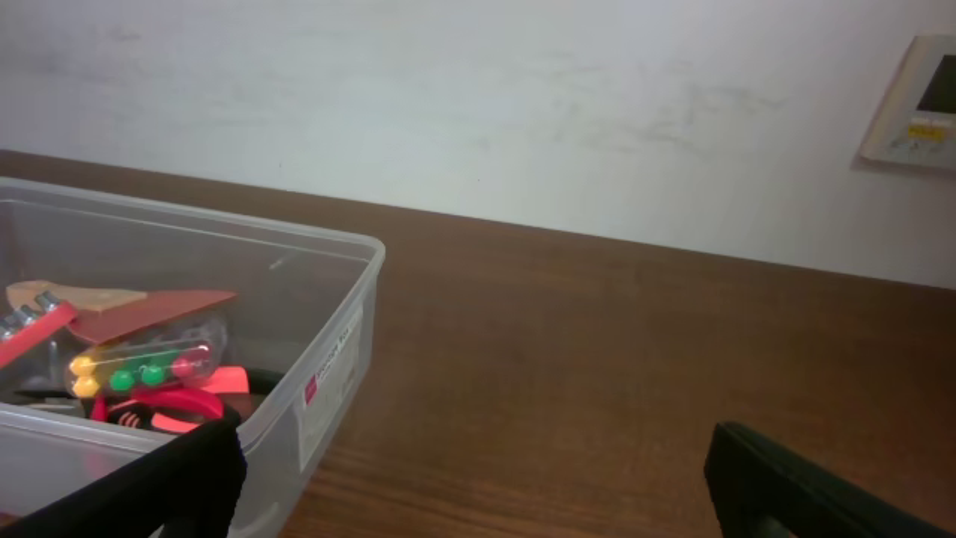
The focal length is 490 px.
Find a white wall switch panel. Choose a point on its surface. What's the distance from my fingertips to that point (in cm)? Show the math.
Where the fingertips would meet: pixel (472, 445), depth ≈ 9.5 cm
White wall switch panel: pixel (913, 102), depth ≈ 48.7 cm
Ahead = object depth - fingertip depth = 48.7 - 9.5 = 39.2 cm
Right of the fingertips ≈ 44.6 cm
Down from the fingertips ≈ -20.2 cm
Total distance = √(ahead² + right² + down²) = √(39.2² + 44.6² + (-20.2)²) = 62.7 cm
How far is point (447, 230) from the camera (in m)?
0.591
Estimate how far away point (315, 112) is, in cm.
60.7
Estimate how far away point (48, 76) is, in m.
0.635
